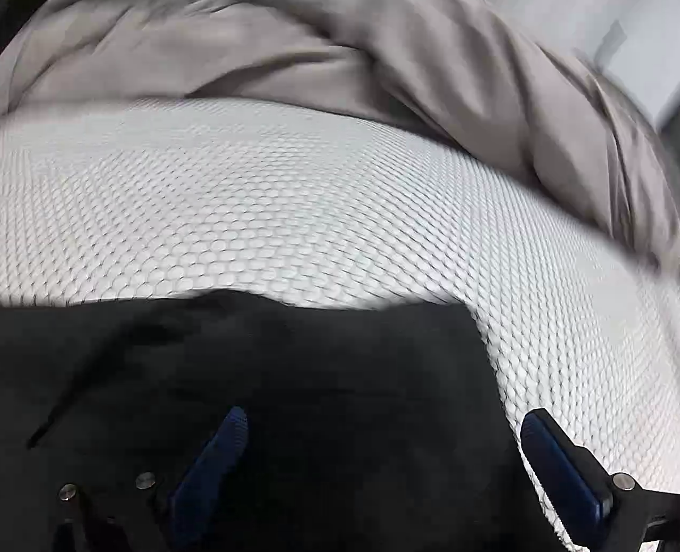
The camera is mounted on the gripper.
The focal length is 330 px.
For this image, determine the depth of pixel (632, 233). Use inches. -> Somewhere near 11.2 inches.
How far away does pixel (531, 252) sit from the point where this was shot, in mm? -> I'd say 217 millimetres.
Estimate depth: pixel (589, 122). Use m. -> About 0.243 metres.
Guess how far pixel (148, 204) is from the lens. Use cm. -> About 16.3 centimetres from the camera.
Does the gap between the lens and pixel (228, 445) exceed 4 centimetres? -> yes
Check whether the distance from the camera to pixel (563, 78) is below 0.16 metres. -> no
